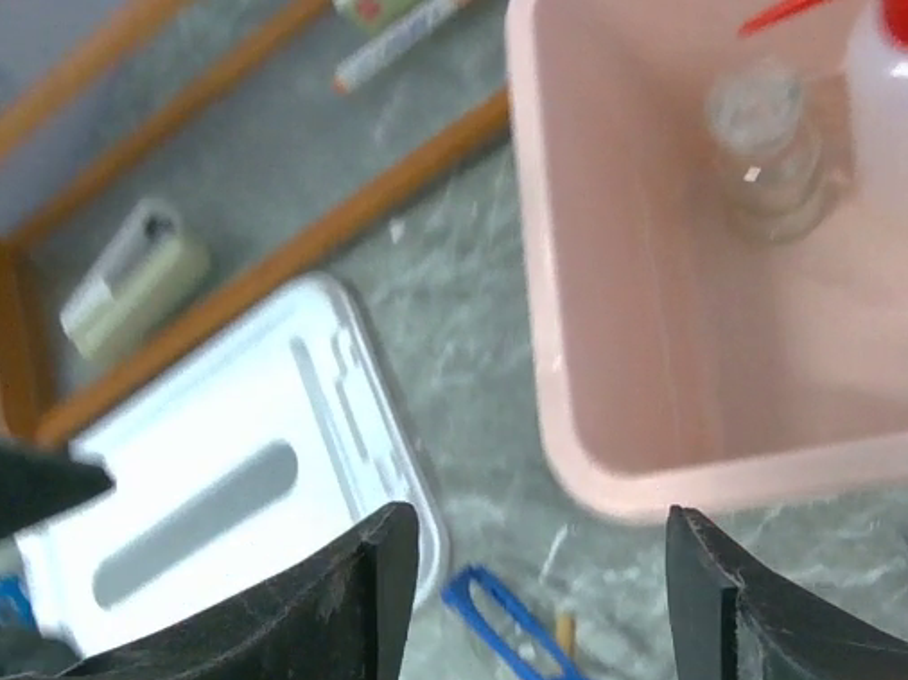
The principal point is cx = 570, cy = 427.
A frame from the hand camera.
1. What are the components, in cm, of the vector that starts at the fingertips and ends at the white lid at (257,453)? Use camera axes x right, y up, z forward.
[-17.7, 0.3, 30.6]
2. vector from the fingertips to the bottle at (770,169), camera axes (x right, y up, z forward), in cm?
[8.8, 12.5, 17.1]
